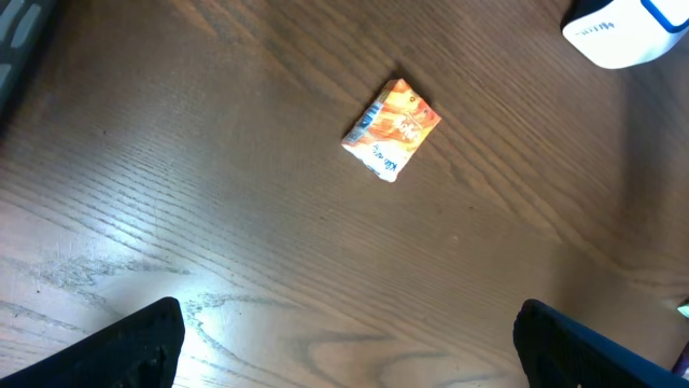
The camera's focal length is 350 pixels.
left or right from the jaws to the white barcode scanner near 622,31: right
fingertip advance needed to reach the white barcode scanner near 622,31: 283 millimeters
